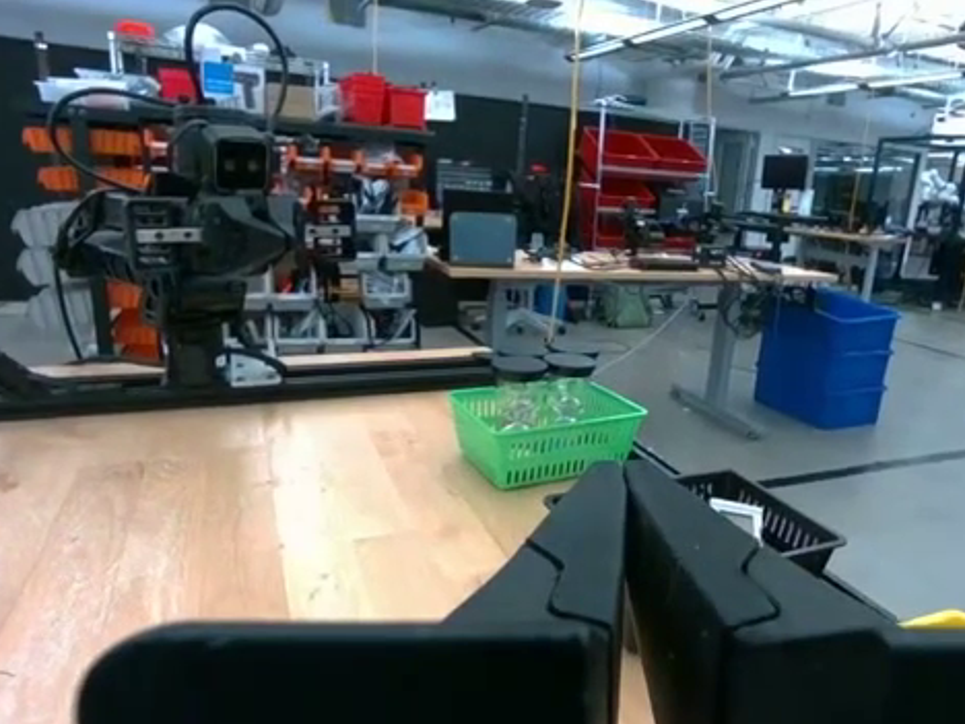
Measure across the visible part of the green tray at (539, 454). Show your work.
Actual size ≈ 15.8 cm
Opposite edges: (458, 440), (635, 430)
Size in the image = √((635 − 458)² + (440 − 430)²) = 177 px
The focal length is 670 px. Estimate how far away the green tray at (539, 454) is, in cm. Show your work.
Distance from the camera = focal length × actual size ÷ size in the image = 670 × 15.8 ÷ 177 = 59.8 cm
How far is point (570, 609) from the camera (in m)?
0.060
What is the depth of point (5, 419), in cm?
62.0
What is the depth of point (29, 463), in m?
0.545
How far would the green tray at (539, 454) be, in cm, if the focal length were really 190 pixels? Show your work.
Distance from the camera = focal length × actual size ÷ size in the image = 190 × 15.8 ÷ 177 = 17.0 cm
